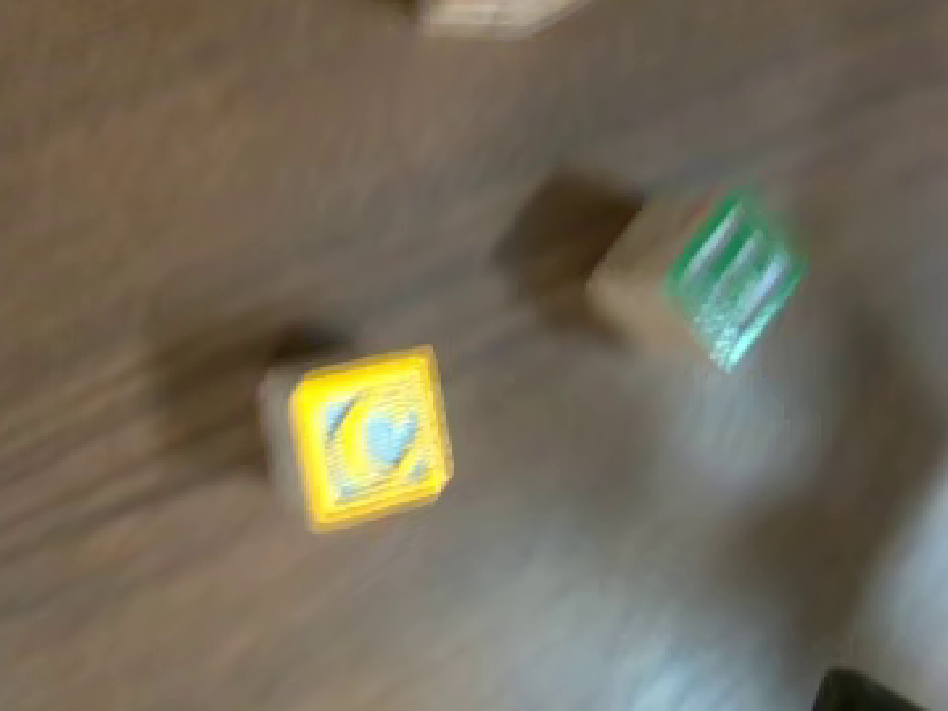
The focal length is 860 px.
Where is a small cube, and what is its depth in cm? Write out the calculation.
Pixel: (701, 273)
Edges: (634, 224), (765, 327)
Size in the image = sqrt((765 - 634)^2 + (327 - 224)^2) = 167 px
Physical size: about 4.0 cm
Distance from the camera = focal length * physical size / size in the image = 860 * 4.0 / 167 = 20.6 cm
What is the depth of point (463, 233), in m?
0.209
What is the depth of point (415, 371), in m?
0.177
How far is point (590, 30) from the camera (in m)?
0.211
